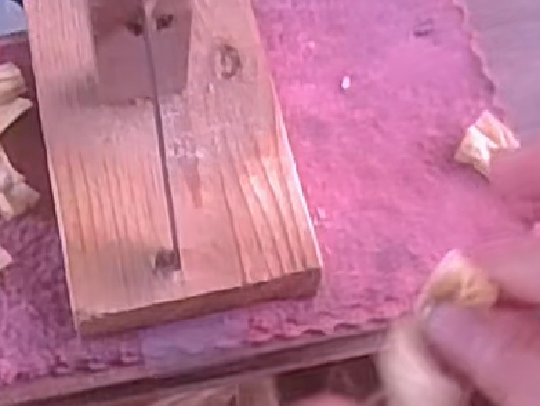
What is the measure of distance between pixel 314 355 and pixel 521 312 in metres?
0.114

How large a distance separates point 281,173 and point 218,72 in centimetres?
4.9

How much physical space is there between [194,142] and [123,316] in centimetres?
7.1

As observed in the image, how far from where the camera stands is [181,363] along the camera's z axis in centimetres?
34.3

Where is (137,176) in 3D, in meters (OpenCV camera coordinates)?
(-0.049, -0.010, 0.349)

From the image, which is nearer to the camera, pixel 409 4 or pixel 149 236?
pixel 149 236

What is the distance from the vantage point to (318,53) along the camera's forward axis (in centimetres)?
39.8

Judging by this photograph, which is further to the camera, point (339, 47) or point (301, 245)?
point (339, 47)

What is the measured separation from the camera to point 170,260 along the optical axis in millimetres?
336

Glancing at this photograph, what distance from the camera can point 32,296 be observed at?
0.344 meters

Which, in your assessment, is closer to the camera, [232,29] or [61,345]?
[61,345]

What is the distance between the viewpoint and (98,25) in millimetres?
299

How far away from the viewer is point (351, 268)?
0.357 meters

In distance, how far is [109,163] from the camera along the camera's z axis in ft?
1.152

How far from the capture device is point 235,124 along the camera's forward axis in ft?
1.186

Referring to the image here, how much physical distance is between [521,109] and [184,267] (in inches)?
6.30

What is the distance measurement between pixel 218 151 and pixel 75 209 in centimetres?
5.8

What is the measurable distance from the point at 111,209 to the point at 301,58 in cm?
10.7

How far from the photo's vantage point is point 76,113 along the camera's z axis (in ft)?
1.179

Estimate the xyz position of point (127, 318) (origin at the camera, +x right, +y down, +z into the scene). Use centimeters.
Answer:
(-5.0, 4.1, 33.2)

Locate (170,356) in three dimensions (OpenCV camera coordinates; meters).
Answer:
(-0.036, 0.056, 0.342)
